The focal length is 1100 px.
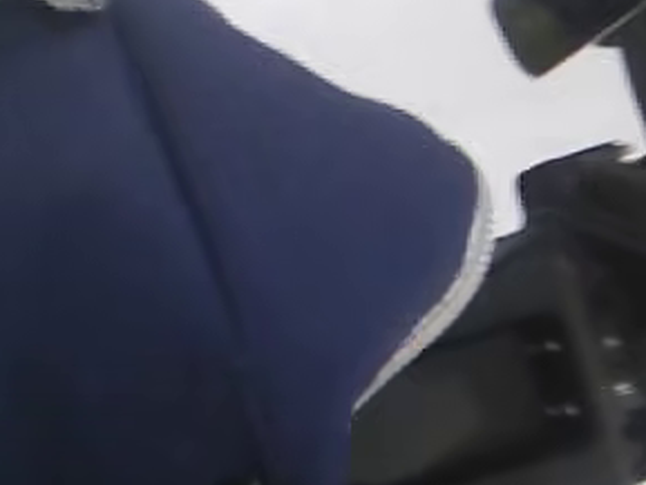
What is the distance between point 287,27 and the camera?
60.8cm

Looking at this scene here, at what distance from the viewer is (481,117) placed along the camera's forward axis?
63.3 centimetres

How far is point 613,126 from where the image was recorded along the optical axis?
68.0 cm

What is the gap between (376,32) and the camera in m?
0.637

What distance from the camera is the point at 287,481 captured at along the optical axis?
11.2 cm

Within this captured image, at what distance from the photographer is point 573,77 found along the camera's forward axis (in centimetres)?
69.1
